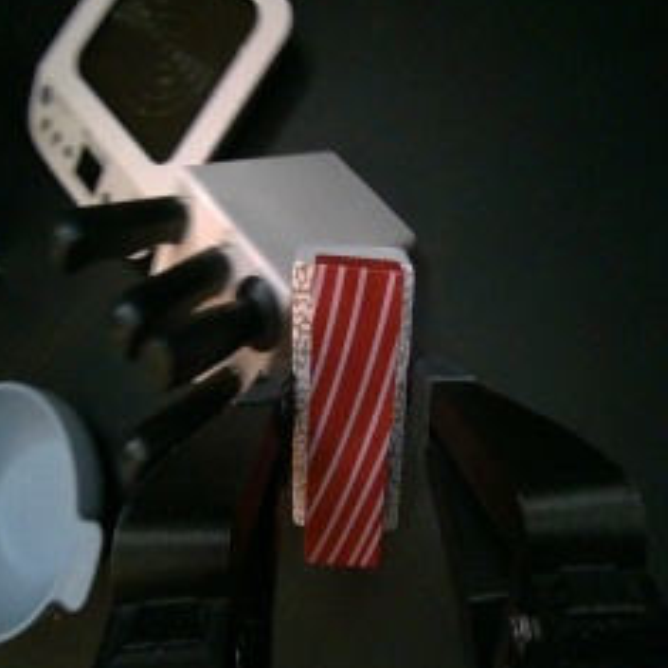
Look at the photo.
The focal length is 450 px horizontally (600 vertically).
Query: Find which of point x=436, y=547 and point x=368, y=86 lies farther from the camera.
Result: point x=368, y=86
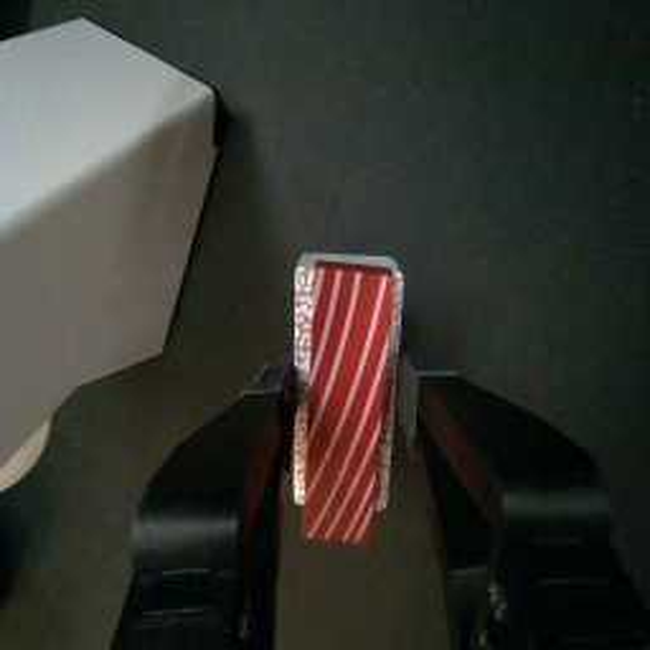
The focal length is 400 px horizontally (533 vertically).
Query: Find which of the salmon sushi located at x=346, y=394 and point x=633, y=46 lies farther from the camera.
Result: point x=633, y=46
